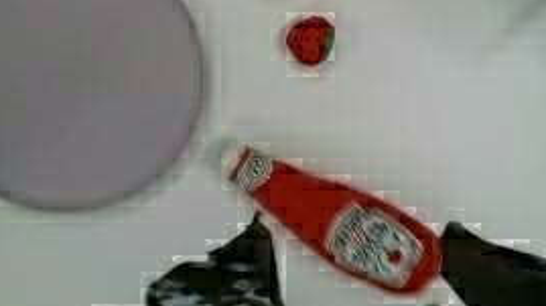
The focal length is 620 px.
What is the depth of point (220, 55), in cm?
56.1
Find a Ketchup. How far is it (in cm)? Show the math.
Location: (376, 244)
Edge pixels: (314, 250), (346, 186)
Size in the image = sqrt((346 - 314)**2 + (250 - 186)**2) = 72 px
Actual size ~ 5.9 cm
Distance from the camera = focal length * actual size / size in the image = 620 * 5.9 / 72 = 50.8 cm
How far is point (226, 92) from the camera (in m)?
0.56
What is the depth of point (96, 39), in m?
0.56
